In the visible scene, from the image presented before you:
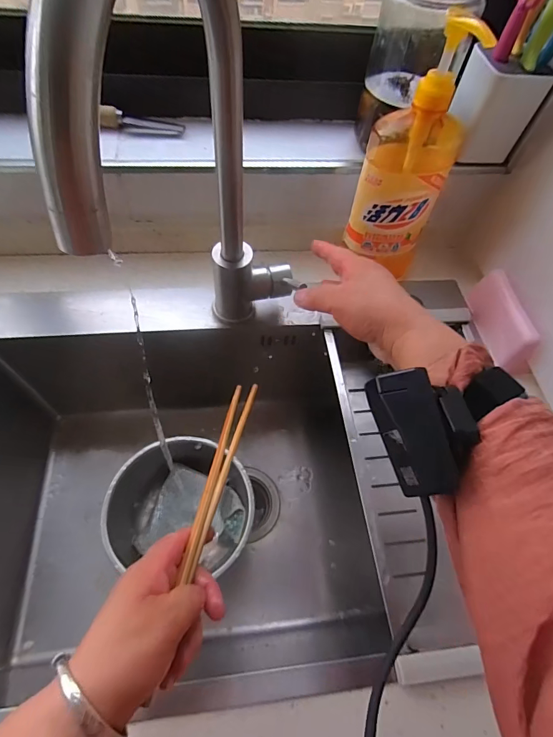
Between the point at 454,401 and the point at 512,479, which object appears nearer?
the point at 512,479

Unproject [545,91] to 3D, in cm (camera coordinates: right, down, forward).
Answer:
(30.1, -31.1, 43.5)

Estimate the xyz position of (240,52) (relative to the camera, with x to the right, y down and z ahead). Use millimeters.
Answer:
(-24, -212, 256)

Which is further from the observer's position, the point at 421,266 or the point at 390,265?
the point at 421,266

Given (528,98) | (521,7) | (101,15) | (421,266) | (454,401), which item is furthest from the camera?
(421,266)

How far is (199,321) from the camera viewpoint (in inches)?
19.16

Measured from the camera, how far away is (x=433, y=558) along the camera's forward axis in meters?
0.20

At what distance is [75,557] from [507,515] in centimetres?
54.2

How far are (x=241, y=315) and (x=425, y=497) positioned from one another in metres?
0.33

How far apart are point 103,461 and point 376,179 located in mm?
546

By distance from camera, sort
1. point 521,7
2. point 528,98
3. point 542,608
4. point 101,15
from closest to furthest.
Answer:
point 101,15 < point 542,608 < point 521,7 < point 528,98

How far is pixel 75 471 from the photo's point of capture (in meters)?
0.57

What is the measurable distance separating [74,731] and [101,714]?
13 mm

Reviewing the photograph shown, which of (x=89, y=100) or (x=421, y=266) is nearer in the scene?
(x=89, y=100)

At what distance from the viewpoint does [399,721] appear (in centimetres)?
30.6

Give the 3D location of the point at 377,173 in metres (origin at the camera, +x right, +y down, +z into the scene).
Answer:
(0.111, -0.214, 0.421)

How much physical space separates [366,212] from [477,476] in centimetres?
34.8

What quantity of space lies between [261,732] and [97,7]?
443mm

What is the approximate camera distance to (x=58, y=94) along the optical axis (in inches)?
5.23

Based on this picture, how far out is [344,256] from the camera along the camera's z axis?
322 millimetres

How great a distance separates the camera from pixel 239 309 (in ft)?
1.54

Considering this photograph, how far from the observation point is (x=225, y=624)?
49.9 centimetres

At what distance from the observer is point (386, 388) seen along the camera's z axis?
21.8cm
